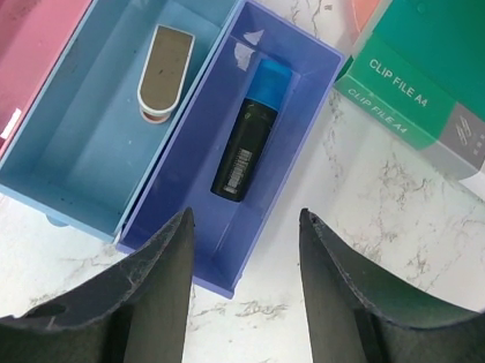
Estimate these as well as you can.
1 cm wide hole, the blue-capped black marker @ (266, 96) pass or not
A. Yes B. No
B. No
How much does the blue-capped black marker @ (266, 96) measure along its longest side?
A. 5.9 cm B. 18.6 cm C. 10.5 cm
C. 10.5 cm
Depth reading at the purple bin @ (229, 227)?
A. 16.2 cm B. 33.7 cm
B. 33.7 cm
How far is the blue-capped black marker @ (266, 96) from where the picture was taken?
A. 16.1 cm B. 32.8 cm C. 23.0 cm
B. 32.8 cm
